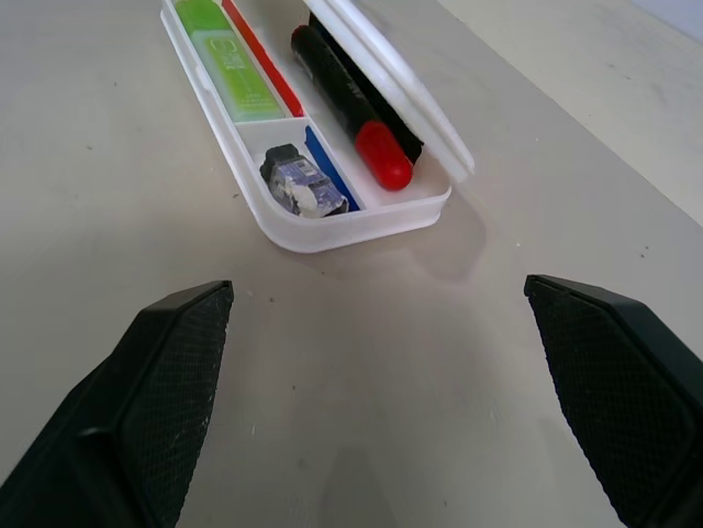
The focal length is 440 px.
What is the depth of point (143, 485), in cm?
6.0
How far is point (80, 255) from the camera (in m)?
0.150
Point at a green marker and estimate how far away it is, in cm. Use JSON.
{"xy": [247, 98], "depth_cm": 19.8}
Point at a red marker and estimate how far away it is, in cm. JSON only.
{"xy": [377, 145], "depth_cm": 20.0}
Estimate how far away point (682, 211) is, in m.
0.269
